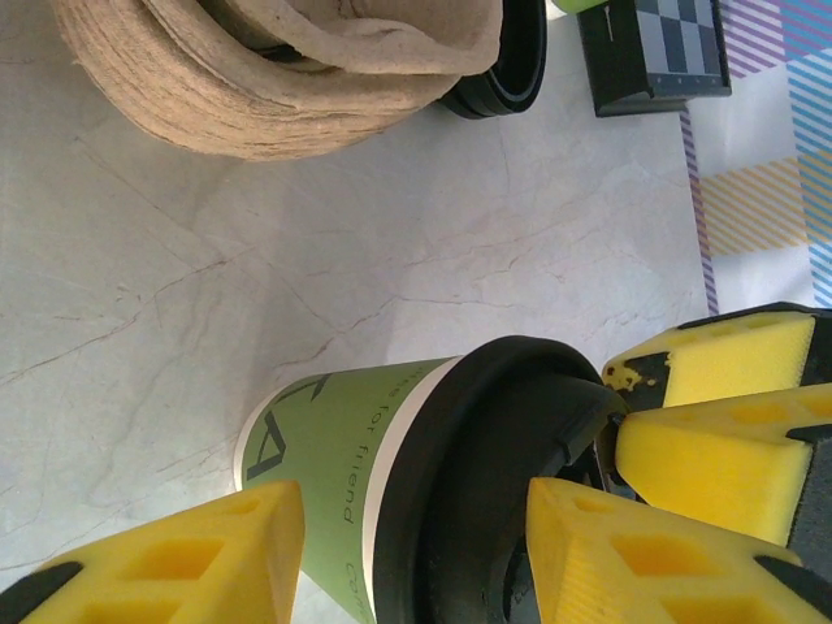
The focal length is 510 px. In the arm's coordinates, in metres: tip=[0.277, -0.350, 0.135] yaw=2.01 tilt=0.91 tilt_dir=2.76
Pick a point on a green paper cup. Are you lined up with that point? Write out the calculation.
Green paper cup: pixel (397, 451)
Where the gripper would land if lowered vertically: (185, 443)
Offset right in the picture ≈ 0.011 m
Offset up in the picture ≈ 0.007 m
Picture right, in the arm's axes = (cos(yaw), sin(yaw)) = (cos(2.01), sin(2.01)) = (-0.425, 0.905)
Picture up, in the arm's axes = (-sin(yaw), cos(yaw)) = (-0.905, -0.425)
Move = offset right * picture right + offset up * picture up = 0.011 * (-0.425, 0.905) + 0.007 * (-0.905, -0.425) = (-0.011, 0.007) m
New position = tip + move = (0.277, -0.350) + (-0.011, 0.007) = (0.266, -0.343) m
Distance to move = sqrt((-0.011)^2 + 0.007^2) = 0.013 m
Lined up (within 0.02 m)? 0.013 < 0.02, so yes
